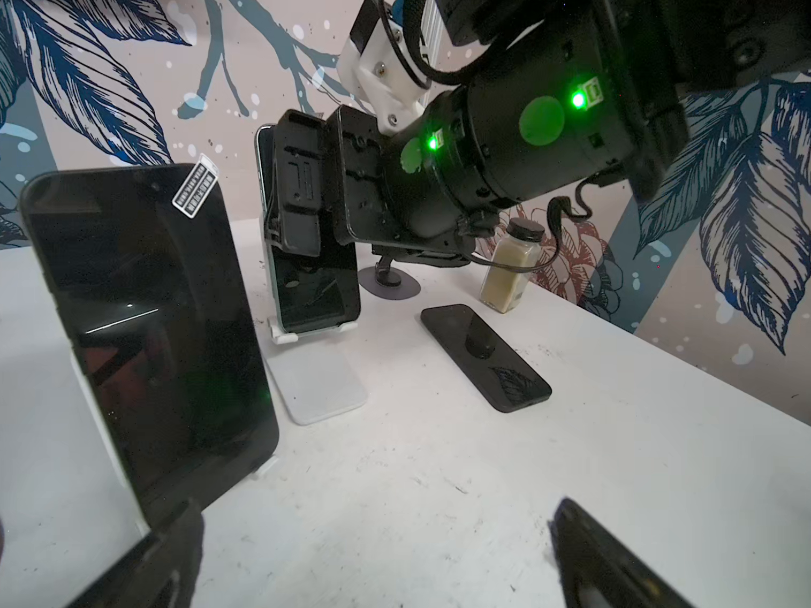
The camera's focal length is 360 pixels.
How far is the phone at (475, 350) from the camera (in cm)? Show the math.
True span: about 14.9 cm
Opposite edges: (432, 307), (530, 405)
Span in the image = sqrt((530 - 432)^2 + (405 - 307)^2) = 139 px
Distance = focal length * true span / span in the image = 360 * 14.9 / 139 = 38.6 cm
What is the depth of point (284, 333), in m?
0.277
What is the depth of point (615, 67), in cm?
11.3
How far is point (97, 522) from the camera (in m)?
0.198
